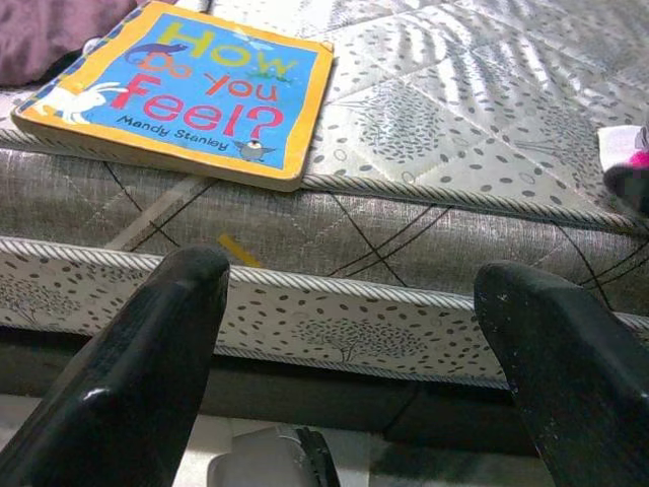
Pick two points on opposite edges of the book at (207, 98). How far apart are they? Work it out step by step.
Physical size ≈ 16.2 cm
Opposite edges: (71, 65), (313, 125)
Apparent size = √((313 − 71)² + (125 − 65)²) = 249 px
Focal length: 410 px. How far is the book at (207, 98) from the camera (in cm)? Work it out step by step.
Depth = focal length × physical size / apparent size = 410 × 16.2 / 249 = 26.7 cm
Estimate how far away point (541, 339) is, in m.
0.073
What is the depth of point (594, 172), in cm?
28.3
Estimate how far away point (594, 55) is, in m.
0.408
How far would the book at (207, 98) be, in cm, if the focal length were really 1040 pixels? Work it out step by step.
Depth = focal length × physical size / apparent size = 1040 × 16.2 / 249 = 67.7 cm
